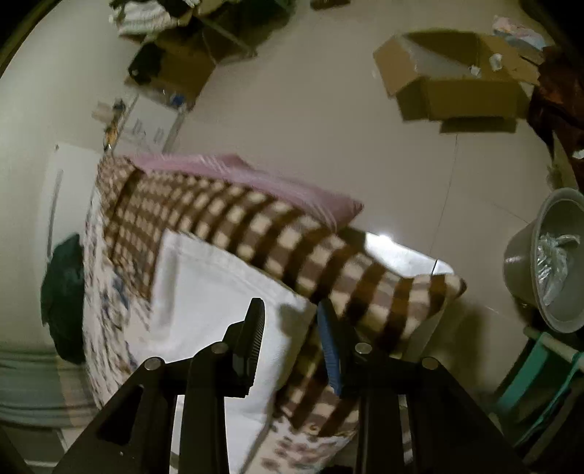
Question: How far off is the spot at (x=383, y=419) from the spot at (x=129, y=133) (centimetres)?
Answer: 182.7

Question: How much is the distance from the spot at (x=126, y=141) to the spot at (x=202, y=414) (centimetres)?
Answer: 179.1

Question: camera to the spot at (x=383, y=419) distance pls
Report lengths in centimetres.
Answer: 4.4

Question: Report the depth value at the spot at (x=129, y=133). Report lengths in centimetres.
Answer: 114.1

Question: Could you estimate how far the spot at (x=202, y=414) is from the camera (centimetres)?
Answer: 4.5

Question: Need to know the nearer one: the spot at (x=236, y=384) or the spot at (x=126, y=141).
Answer: spot at (x=236, y=384)

Question: Work out how far the spot at (x=246, y=381) is from the camera's viewpoint. Report lengths in centimetres.
Answer: 6.8

